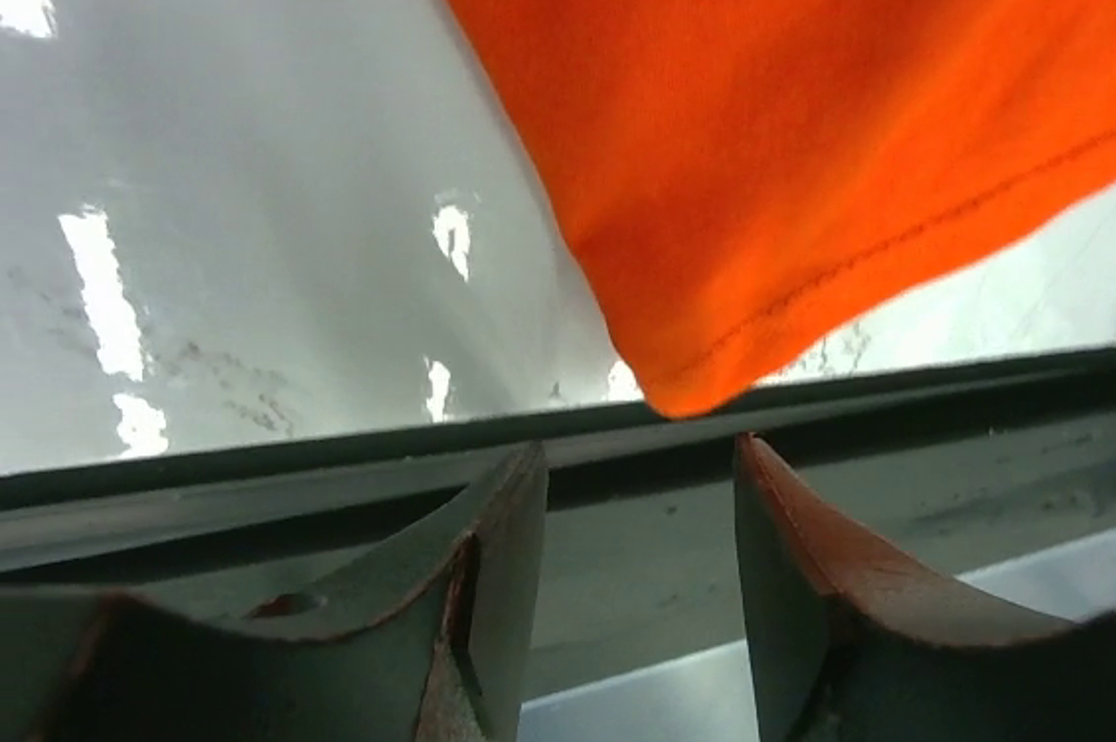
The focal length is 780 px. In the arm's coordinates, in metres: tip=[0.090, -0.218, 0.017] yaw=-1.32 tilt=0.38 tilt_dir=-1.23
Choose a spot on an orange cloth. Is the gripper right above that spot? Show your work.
Orange cloth: at (793, 103)
Spot straight below the gripper: (608, 405)
Error right in the picture ≈ 0.028 m
Error up in the picture ≈ 0.065 m
Picture right, in the arm's axes = (cos(yaw), sin(yaw)) = (cos(-1.32), sin(-1.32)) = (0.248, -0.969)
Picture up, in the arm's axes = (-sin(yaw), cos(yaw)) = (0.969, 0.248)
Move = error right · picture right + error up · picture up = 0.028 · (0.248, -0.969) + 0.065 · (0.969, 0.248) = (0.070, -0.011) m
New position = tip + move = (0.090, -0.218) + (0.070, -0.011) = (0.160, -0.229) m
Distance to move = √(0.070² + (-0.011)²) = 0.071 m
Lined up (within 0.02 m)? 0.071 ≥ 0.02, so no
